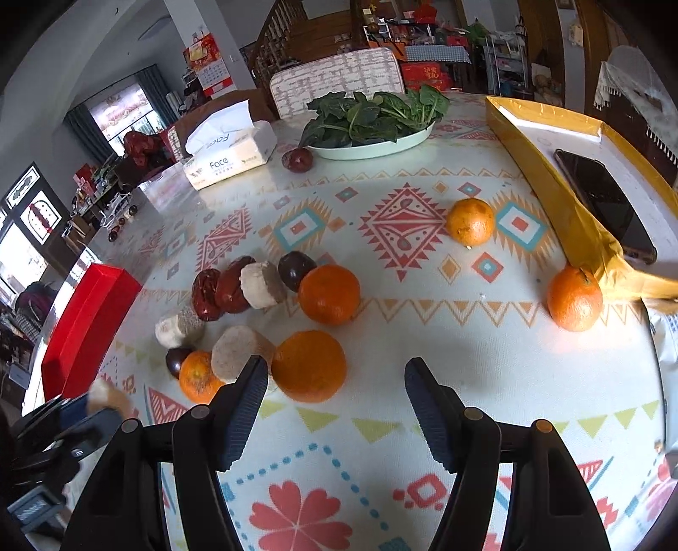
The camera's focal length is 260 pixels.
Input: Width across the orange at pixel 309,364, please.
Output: About 3.4 centimetres.
